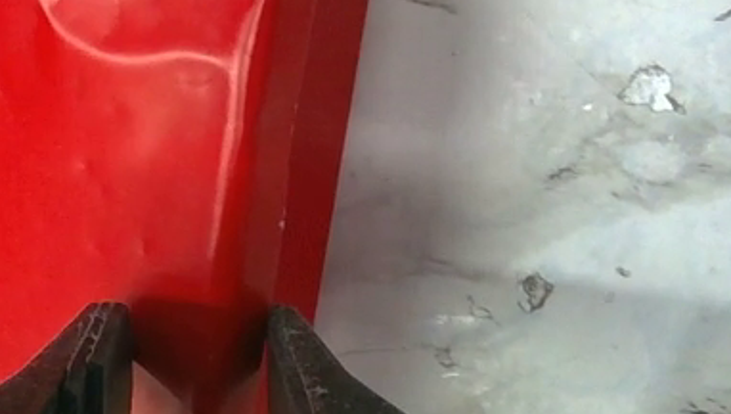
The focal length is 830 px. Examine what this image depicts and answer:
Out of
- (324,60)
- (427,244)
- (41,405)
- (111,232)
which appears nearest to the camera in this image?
(41,405)

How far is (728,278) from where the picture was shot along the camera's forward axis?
0.539 feet

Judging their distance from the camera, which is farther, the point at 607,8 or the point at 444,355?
the point at 444,355

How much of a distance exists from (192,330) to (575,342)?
8.1cm

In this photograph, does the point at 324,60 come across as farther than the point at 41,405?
Yes

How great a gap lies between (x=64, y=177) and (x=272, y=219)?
0.040 meters

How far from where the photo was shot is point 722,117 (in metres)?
0.161

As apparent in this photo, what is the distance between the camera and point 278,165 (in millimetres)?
140

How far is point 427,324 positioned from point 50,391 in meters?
0.110

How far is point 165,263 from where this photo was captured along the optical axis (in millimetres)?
139

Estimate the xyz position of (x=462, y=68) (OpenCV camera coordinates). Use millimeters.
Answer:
(19, -29, 180)

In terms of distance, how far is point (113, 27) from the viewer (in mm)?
137

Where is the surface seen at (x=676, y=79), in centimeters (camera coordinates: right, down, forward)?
(5.6, -2.3, 16.4)

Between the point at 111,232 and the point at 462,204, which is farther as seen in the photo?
the point at 462,204

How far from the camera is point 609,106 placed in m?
0.169

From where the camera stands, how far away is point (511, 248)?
0.180 meters

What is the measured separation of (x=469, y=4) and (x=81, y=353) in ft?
0.361

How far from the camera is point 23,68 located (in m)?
0.147

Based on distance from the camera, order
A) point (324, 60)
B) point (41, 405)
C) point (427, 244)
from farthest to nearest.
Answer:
point (427, 244), point (324, 60), point (41, 405)

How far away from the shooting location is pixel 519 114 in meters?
0.176

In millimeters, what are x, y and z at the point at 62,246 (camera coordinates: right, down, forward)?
(-57, 7, 149)

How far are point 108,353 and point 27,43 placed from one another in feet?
0.217

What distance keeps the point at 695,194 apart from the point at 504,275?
3.9 centimetres
